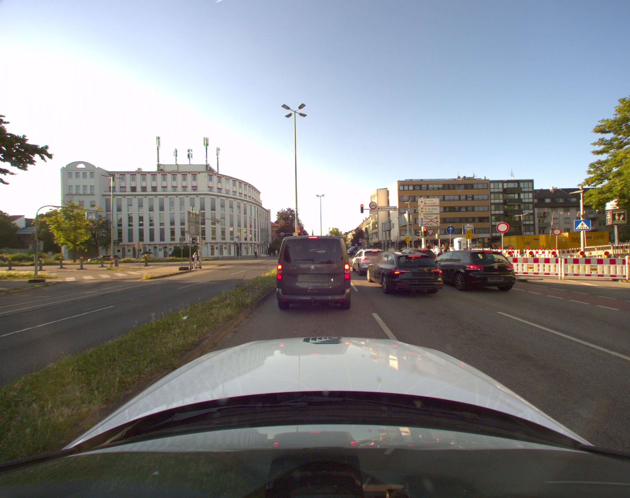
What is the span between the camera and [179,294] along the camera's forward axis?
8.64 m

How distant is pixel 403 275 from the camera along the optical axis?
24.2ft

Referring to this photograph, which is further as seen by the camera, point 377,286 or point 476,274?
point 377,286

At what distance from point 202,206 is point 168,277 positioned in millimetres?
46428

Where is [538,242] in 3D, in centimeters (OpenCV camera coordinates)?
(3227, -79, 3476)

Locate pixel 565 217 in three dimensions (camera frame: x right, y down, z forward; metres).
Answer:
(63.34, -7.54, 60.76)

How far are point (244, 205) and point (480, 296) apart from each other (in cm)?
6571

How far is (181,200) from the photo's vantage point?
5727 cm

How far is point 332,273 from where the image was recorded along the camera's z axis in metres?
5.58

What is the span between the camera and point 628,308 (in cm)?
570

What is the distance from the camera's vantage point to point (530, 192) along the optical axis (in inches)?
2375

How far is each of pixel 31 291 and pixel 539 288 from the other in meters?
23.7

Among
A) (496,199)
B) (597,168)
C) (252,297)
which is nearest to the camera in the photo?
(252,297)

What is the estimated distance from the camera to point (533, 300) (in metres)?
6.76

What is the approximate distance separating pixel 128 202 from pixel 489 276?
7116 cm

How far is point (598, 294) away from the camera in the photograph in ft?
24.5

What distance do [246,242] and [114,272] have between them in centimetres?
4274

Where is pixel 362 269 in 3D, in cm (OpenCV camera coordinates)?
(243, 119, 1331)

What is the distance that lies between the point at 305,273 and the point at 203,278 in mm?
11060

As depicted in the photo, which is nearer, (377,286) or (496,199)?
(377,286)

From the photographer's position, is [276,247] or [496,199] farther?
[276,247]

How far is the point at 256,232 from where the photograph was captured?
7156cm

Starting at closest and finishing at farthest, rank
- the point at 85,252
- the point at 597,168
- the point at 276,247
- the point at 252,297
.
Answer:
the point at 252,297
the point at 597,168
the point at 85,252
the point at 276,247
